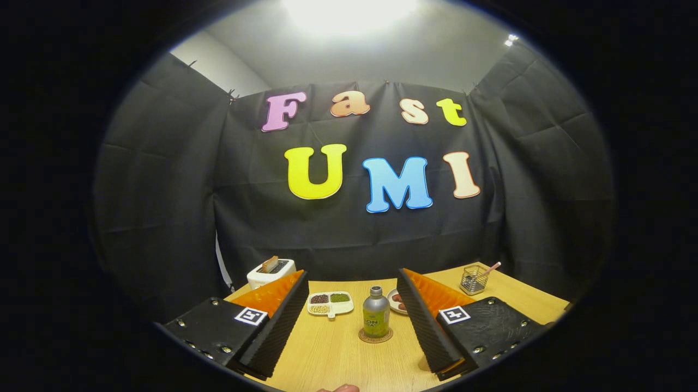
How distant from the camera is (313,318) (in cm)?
39.8

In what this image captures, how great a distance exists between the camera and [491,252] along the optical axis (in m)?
0.744

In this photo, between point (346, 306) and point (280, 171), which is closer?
point (346, 306)

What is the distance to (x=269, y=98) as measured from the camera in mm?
891

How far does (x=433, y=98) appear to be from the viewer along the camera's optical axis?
929 millimetres

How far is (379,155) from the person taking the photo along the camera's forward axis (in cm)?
85.6

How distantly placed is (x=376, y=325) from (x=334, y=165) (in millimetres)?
767

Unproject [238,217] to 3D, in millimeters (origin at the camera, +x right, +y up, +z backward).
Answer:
(-621, -116, -787)

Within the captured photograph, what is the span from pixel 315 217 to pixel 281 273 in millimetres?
374

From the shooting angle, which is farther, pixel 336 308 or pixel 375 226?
pixel 375 226

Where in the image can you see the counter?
[338, 354]

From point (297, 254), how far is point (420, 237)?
0.601 meters

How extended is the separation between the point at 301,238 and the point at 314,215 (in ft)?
0.473

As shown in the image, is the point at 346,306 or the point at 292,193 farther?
the point at 292,193

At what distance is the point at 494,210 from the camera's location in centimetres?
77.3

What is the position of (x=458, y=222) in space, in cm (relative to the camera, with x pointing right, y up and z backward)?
(54.4, -14.6, -79.3)

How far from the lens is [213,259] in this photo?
26.88 inches

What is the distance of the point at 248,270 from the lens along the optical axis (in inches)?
29.82
